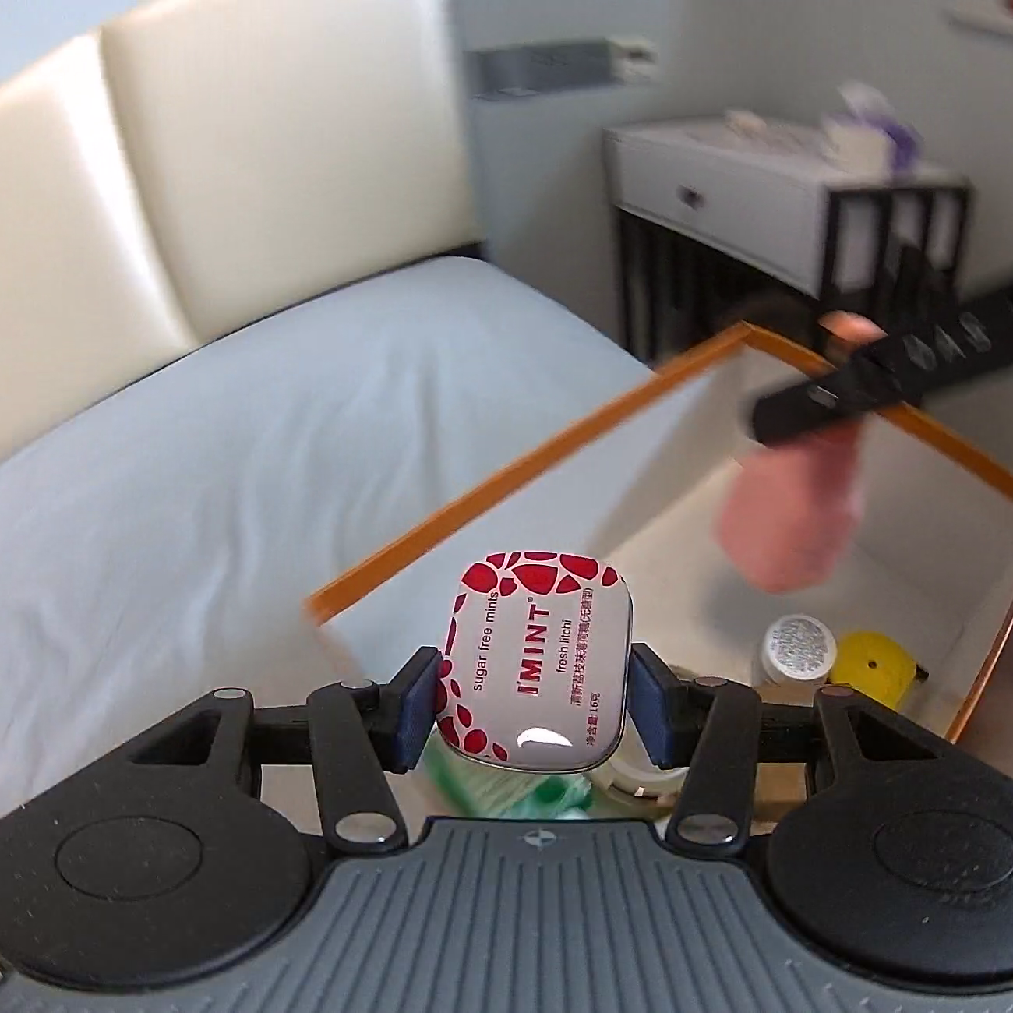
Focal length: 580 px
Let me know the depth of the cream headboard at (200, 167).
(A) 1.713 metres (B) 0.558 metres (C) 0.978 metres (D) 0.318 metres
(B) 0.558 metres
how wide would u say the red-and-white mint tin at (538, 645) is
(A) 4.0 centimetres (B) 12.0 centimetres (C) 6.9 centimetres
(A) 4.0 centimetres
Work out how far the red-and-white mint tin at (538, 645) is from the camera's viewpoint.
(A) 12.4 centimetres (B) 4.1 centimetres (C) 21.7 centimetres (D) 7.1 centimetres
(A) 12.4 centimetres
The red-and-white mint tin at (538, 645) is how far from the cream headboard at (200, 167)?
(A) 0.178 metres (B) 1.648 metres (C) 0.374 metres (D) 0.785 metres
(D) 0.785 metres
